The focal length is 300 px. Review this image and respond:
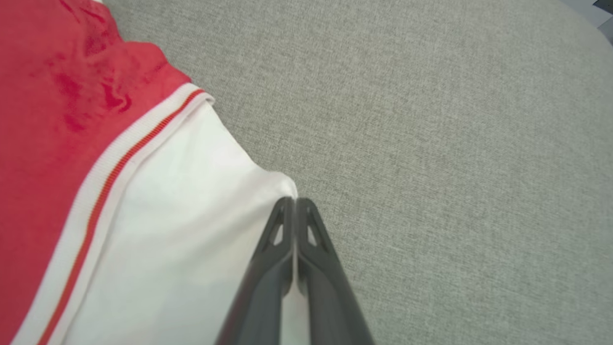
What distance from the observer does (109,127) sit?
121 mm

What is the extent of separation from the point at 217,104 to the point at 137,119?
38 millimetres

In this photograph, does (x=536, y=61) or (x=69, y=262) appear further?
(x=536, y=61)

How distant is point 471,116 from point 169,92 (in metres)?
0.168

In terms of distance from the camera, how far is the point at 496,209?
0.168 m

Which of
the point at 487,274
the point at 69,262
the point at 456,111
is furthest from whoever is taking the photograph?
the point at 456,111

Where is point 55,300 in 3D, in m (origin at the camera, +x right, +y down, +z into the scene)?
(-0.091, 0.047, 0.100)

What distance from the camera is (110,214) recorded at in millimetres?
113

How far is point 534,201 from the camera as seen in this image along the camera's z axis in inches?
6.98

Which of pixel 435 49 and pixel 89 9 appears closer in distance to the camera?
pixel 89 9

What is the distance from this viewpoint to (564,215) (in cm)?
18.0

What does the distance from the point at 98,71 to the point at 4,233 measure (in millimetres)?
76

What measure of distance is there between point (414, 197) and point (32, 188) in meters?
0.170

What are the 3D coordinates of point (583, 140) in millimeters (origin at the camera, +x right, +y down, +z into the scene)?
(182, -21, 207)

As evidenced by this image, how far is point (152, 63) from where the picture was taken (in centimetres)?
13.7

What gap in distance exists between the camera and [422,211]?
0.512 feet

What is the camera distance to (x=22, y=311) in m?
0.095

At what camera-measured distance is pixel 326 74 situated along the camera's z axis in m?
0.169

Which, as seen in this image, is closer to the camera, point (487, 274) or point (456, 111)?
point (487, 274)

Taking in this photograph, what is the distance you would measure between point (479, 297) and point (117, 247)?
166mm

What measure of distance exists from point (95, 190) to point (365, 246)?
0.118 meters

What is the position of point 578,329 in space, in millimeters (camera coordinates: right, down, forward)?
(142, 82, 160)

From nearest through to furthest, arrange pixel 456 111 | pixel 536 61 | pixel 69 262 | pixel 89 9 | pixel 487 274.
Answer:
pixel 69 262, pixel 89 9, pixel 487 274, pixel 456 111, pixel 536 61
